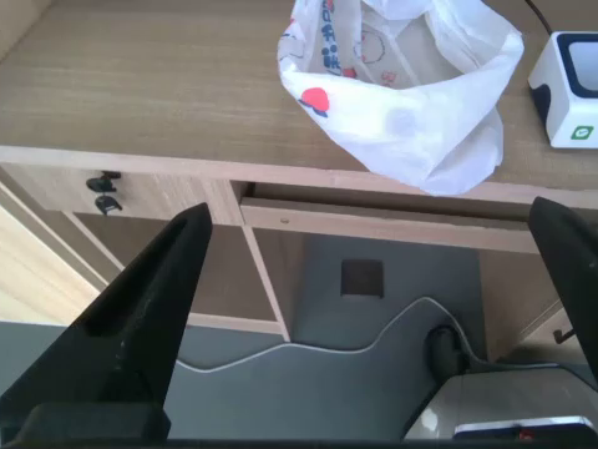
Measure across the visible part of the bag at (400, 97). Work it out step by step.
Actual size ~ 19.6 cm
Opposite edges: (295, 97), (498, 97)
Size in pixels = 498 - 295 = 203 px
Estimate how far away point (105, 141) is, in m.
0.454
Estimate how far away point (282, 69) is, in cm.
35.6
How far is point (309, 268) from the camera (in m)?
1.175
